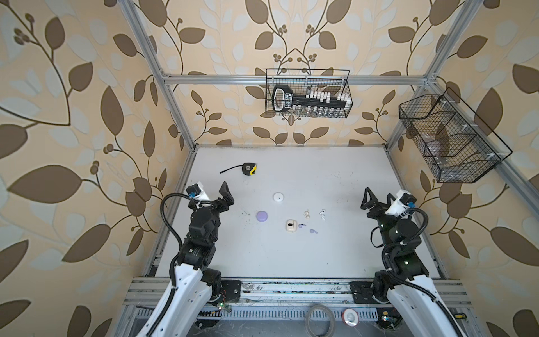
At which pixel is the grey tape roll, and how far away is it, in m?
(310, 310), 0.727 m
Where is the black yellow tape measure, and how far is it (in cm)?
(247, 168), 107.7 cm
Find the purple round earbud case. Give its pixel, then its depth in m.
(261, 216), 0.940 m
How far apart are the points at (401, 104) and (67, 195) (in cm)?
116.1
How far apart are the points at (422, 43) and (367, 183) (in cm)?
64.1
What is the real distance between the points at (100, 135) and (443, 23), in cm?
126.1
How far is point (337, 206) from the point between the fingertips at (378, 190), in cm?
26.4
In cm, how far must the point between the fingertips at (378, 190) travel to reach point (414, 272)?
27.6
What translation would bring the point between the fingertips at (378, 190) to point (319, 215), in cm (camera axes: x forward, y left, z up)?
19.6, 17.3, -13.6
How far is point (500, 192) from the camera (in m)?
0.639
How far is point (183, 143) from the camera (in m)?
1.203
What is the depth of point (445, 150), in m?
0.801
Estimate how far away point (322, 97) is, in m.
0.828
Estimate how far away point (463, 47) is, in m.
0.788
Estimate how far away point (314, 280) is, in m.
0.779
